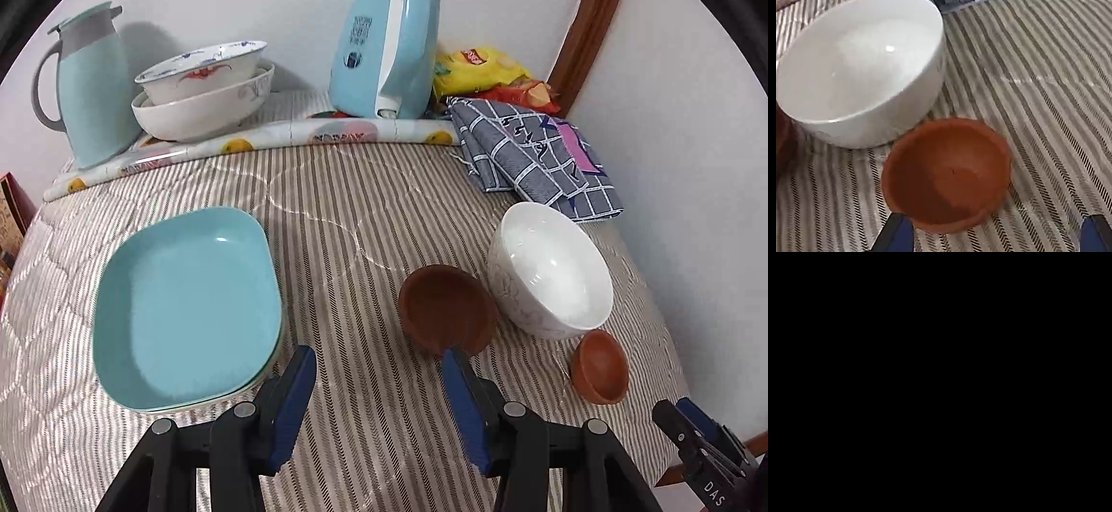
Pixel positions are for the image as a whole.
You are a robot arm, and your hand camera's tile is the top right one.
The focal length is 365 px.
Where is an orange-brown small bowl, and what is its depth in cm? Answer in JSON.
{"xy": [947, 172], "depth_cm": 21.6}
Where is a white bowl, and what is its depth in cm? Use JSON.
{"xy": [863, 66], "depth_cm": 26.1}
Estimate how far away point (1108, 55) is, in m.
0.270
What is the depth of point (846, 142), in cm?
20.5
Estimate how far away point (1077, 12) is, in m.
0.304
